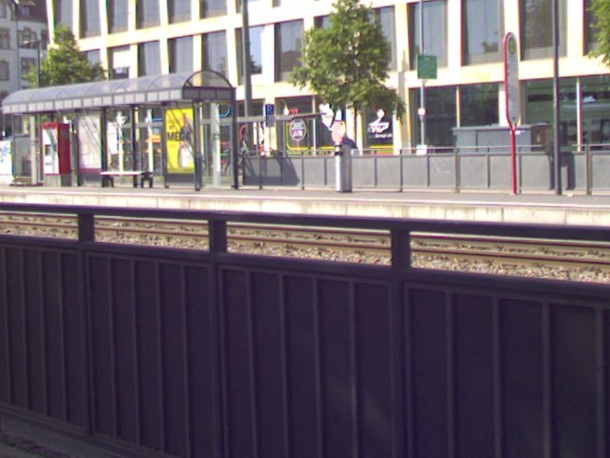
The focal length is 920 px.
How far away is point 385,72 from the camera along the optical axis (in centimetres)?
3438

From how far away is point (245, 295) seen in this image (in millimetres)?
6808

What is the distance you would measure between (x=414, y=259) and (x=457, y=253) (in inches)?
46.2

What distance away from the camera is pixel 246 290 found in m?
7.16

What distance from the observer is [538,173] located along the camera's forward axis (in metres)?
18.3

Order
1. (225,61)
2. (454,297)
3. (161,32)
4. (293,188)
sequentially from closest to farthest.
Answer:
(454,297), (293,188), (225,61), (161,32)

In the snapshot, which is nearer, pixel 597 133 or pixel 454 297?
pixel 454 297

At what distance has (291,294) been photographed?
6.76 meters

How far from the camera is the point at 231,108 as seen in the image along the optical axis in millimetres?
23350

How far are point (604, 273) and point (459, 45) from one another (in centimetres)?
3005

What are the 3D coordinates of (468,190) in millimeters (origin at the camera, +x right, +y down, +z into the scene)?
(3392, -786, 19380)

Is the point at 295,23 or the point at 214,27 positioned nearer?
the point at 295,23

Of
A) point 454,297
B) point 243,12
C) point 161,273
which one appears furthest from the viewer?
point 243,12

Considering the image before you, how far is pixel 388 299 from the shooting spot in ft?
21.3

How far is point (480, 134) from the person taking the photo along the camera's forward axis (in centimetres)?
3111

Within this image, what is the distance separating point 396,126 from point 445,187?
2249 cm

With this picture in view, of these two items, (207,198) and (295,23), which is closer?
(207,198)

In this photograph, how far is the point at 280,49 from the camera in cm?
4631

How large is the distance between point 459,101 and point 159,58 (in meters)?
19.4

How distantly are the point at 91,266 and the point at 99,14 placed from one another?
4928 cm

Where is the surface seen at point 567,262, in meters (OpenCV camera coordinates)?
(3.43, 0.42, 12.35)

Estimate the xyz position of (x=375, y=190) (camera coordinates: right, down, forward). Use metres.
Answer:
(1.56, -0.84, 20.90)

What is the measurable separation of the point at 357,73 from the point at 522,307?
30.3 m
